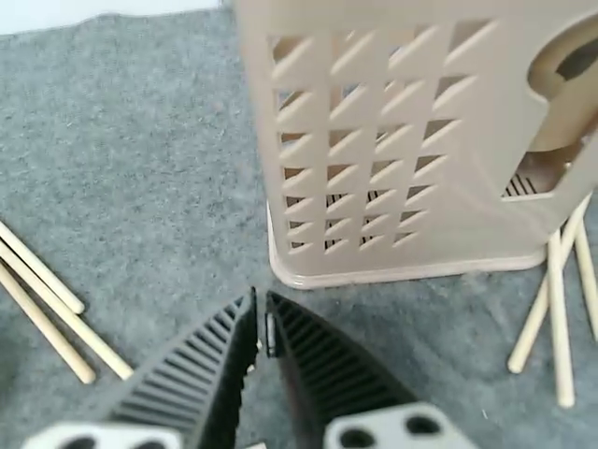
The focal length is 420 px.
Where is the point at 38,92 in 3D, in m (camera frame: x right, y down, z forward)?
(-0.182, -0.095, 0.298)

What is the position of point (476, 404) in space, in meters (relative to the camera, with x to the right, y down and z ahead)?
(0.071, 0.070, 0.167)

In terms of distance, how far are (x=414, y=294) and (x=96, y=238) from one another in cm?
16.6

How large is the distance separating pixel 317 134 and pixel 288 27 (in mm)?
34

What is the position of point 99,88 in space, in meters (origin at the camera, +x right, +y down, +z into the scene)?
(-0.138, -0.097, 0.295)

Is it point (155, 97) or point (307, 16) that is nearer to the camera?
point (307, 16)

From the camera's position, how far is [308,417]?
80 millimetres

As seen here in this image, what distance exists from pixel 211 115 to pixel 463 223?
0.565ft

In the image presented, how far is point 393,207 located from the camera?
0.161 meters

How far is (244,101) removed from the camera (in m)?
0.277

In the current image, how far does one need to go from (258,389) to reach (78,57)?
283 millimetres

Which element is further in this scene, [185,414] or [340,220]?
[340,220]

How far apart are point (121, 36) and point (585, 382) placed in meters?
0.363

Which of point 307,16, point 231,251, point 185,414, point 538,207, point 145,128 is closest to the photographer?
point 185,414

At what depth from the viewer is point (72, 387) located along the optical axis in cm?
18.3

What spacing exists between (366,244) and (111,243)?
13.5 cm

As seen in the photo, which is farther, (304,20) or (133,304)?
(133,304)

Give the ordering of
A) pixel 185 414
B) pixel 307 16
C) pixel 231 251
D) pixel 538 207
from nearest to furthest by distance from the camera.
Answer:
pixel 185 414 → pixel 307 16 → pixel 538 207 → pixel 231 251

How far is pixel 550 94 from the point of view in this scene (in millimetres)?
129

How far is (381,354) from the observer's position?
18.0cm

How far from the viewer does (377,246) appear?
18.2 cm

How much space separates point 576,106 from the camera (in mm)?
133

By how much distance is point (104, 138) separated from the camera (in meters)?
0.267
